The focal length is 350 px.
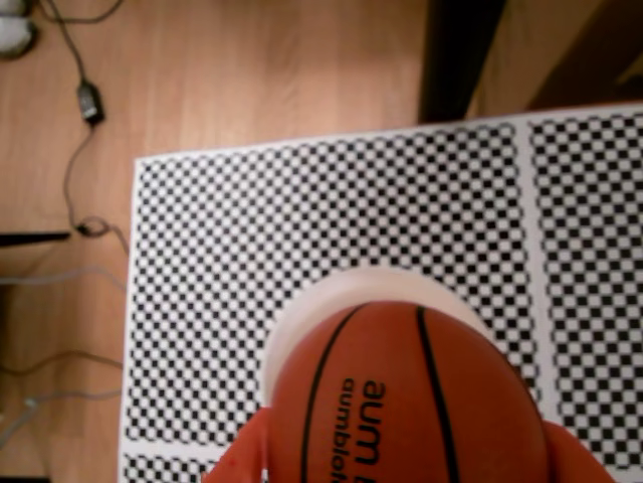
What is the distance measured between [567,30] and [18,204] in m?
1.33

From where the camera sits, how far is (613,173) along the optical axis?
20.4 cm

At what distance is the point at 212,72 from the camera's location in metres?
0.96

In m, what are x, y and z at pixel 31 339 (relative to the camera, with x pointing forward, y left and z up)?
(0.917, 0.762, -0.246)

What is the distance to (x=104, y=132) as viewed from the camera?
1001mm

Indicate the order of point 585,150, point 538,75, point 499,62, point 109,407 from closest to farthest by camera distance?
point 585,150
point 538,75
point 499,62
point 109,407

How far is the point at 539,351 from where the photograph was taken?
0.20m

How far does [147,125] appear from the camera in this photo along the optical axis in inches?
38.67

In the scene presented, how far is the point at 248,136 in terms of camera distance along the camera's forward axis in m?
0.93

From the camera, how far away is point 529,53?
471mm

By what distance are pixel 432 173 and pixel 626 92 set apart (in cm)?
38.2

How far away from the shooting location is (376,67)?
2.895 feet

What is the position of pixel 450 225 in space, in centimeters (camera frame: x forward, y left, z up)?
(21.8, -8.2, 1.3)

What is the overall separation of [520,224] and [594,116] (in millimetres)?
79

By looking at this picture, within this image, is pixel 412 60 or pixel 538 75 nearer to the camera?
pixel 538 75

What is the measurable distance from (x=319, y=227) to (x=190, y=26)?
3.408ft

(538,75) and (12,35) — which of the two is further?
(12,35)

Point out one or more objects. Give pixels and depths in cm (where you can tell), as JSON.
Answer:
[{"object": "dark post", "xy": [457, 56], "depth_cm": 18.2}, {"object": "cream-white cup", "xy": [368, 282]}, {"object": "orange basketball", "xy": [402, 403]}]
